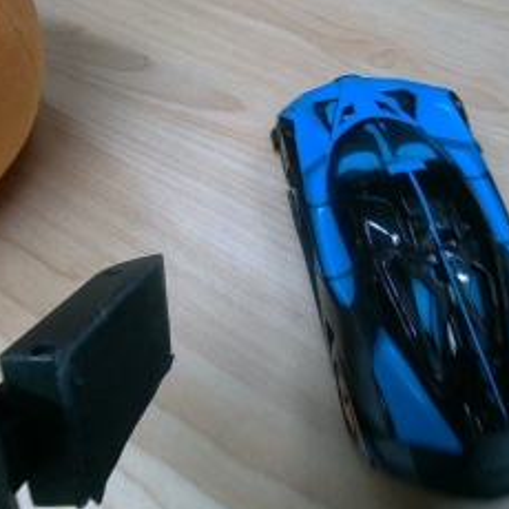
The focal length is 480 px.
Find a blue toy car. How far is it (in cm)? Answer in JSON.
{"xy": [465, 421], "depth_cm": 11.9}
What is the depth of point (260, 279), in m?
0.16
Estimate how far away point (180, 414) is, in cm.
14.3
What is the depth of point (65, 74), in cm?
20.9
